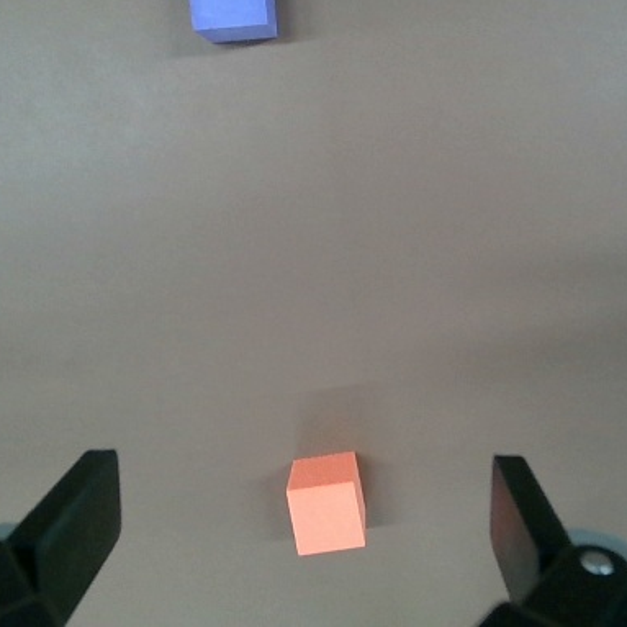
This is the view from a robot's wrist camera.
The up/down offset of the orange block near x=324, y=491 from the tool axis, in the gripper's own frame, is 8.2 in down.
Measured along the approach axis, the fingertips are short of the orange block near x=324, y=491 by 14.5 in.
